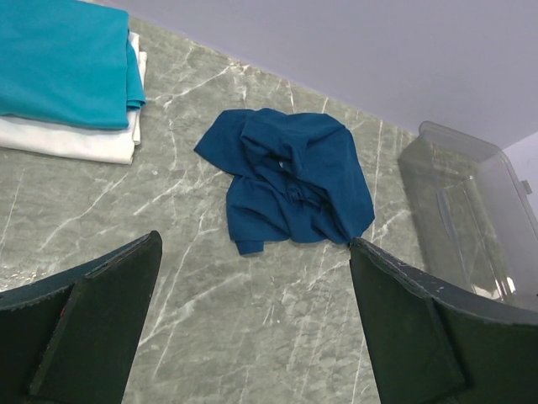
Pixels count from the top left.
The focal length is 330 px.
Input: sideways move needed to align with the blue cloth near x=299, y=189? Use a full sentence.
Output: The side offset from the fingertips to the blue cloth near x=299, y=189 works out to 0.048 m right.
